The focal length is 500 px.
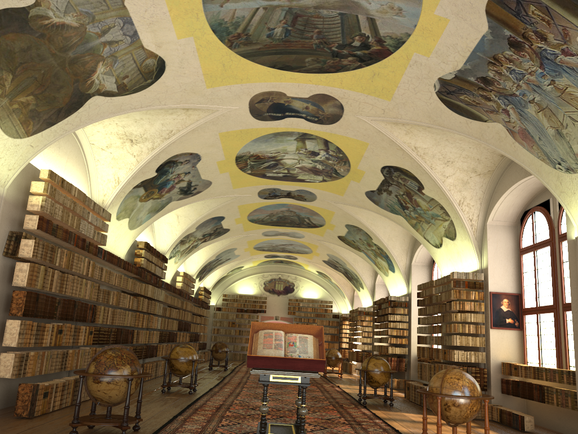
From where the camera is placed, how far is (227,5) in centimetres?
882

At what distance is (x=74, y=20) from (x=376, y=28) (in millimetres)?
5209

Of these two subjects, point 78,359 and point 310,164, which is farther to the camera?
point 310,164

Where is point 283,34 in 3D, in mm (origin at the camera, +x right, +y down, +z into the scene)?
(-116, -3745, 9759)

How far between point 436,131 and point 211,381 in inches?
493

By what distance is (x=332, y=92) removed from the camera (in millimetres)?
11818

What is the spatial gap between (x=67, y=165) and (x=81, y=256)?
235cm

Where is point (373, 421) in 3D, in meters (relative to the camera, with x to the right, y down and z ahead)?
(1.90, 4.37, 11.25)

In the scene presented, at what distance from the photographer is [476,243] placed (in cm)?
1438

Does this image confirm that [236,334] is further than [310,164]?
Yes

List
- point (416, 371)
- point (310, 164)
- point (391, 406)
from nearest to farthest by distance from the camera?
point (391, 406) → point (310, 164) → point (416, 371)

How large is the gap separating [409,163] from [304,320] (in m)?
25.6

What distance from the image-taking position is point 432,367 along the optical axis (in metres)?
15.3

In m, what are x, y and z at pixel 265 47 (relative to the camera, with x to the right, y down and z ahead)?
(-0.49, -3.64, 10.18)

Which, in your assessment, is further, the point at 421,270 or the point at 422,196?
the point at 421,270

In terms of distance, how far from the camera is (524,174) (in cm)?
1217

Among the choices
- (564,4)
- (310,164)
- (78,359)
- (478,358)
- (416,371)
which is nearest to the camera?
(564,4)

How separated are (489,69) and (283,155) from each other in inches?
317

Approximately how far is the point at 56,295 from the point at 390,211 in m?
11.3

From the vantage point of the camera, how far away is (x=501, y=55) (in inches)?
338

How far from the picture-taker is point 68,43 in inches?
329

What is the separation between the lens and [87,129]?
12.7 m

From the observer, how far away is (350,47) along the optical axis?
997 cm
